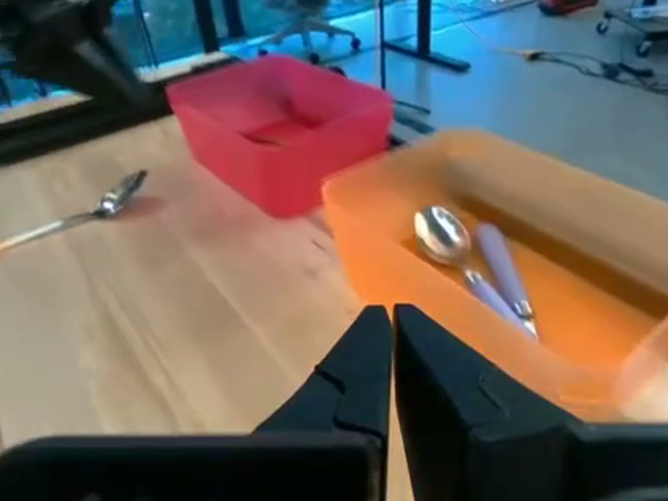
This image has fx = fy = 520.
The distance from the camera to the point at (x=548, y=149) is 219.3 cm.
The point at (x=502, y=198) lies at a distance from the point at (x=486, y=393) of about 30.3 cm.
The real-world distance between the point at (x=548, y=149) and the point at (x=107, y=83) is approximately 217.0 cm.
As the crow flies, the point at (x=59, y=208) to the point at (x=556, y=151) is 213.9 cm.
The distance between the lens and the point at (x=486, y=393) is 6.7 cm.
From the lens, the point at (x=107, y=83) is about 33.6 cm away.
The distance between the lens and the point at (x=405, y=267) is 25.3 cm.
